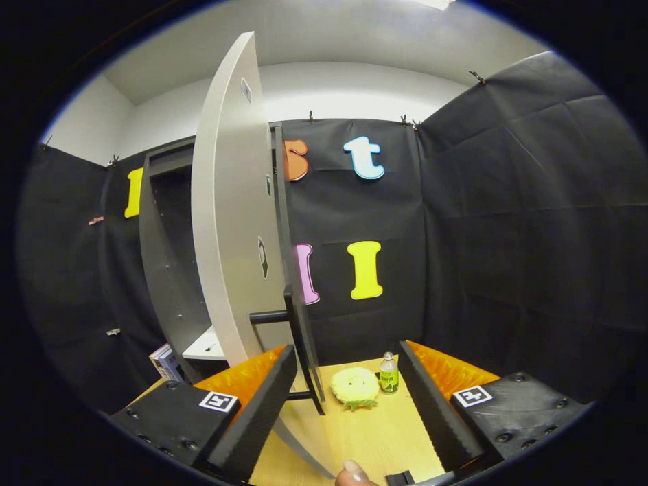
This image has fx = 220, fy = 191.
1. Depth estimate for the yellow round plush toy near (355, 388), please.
Approximately 22.7 inches.
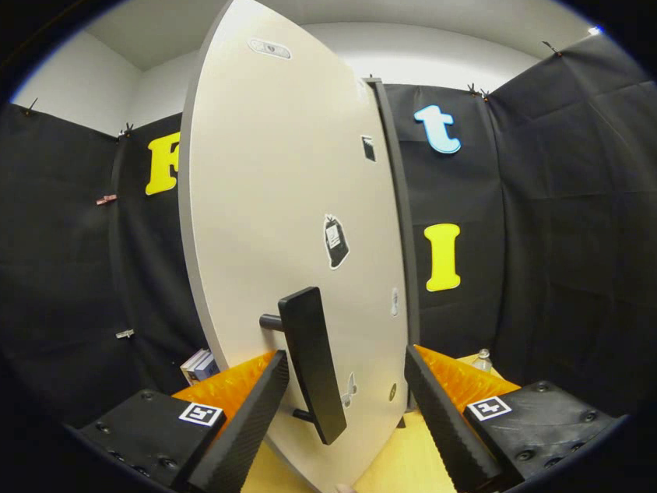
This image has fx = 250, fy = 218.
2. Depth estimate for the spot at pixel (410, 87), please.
Approximately 35.8 inches.
